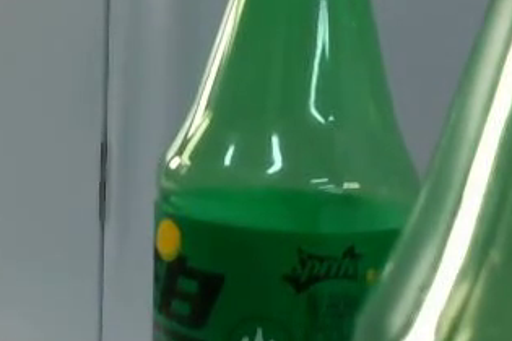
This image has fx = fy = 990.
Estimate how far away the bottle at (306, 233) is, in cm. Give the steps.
Real size ≈ 5.2 cm
Endpoints: (156, 232), (397, 235)
Size in pixels = √((397 - 156)² + (235 - 232)²) = 241 px
Depth = focal length · real size / size in pixels = 990 · 5.2 / 241 = 21.4 cm
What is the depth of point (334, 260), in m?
0.206
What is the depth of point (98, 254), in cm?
54.5
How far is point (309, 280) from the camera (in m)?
0.206
